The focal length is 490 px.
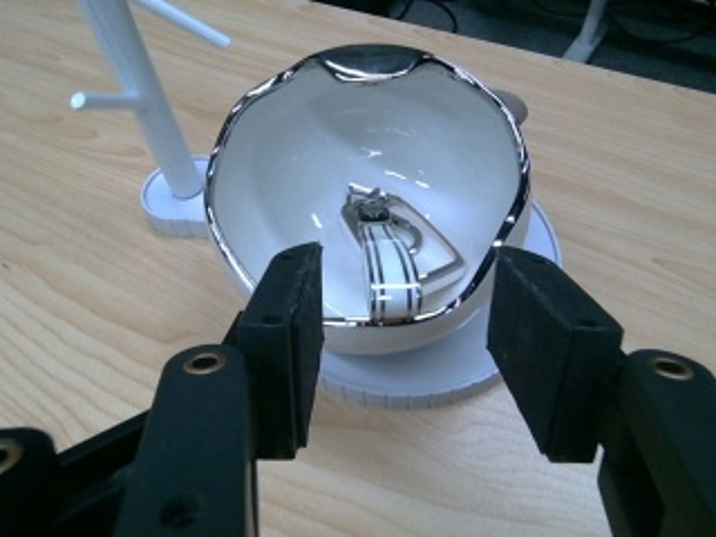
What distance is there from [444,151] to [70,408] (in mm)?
224

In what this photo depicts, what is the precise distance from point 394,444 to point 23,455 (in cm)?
18.2

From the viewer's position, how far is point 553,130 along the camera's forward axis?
335 millimetres

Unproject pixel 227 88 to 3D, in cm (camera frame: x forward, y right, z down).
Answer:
(39.2, -10.5, -14.5)

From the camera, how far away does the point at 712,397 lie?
0.062 meters

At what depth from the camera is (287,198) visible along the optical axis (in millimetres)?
255

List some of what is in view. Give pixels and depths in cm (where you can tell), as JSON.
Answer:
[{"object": "silvery striped band", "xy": [394, 251]}, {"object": "bowl", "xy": [365, 189], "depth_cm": 25.7}]

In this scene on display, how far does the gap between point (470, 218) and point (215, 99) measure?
250 millimetres

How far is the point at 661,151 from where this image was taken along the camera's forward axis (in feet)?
1.039

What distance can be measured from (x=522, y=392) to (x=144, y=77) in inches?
9.27

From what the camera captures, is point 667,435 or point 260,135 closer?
point 667,435

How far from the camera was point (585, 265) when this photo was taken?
0.268 m

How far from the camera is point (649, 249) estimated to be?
0.271m

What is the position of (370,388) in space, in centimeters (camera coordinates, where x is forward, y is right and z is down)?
(22.2, 0.6, 5.5)

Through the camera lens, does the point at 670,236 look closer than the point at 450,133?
No

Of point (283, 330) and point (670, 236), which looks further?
point (670, 236)

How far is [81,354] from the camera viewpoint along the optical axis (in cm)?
26.0

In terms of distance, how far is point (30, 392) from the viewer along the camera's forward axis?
250 mm
